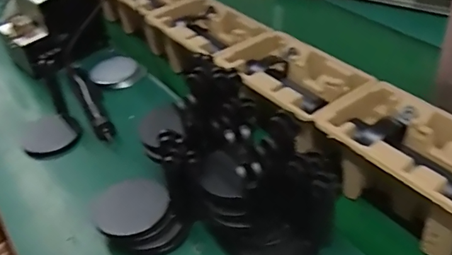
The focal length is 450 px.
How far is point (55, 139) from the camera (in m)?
0.786
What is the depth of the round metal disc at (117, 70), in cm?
91.6
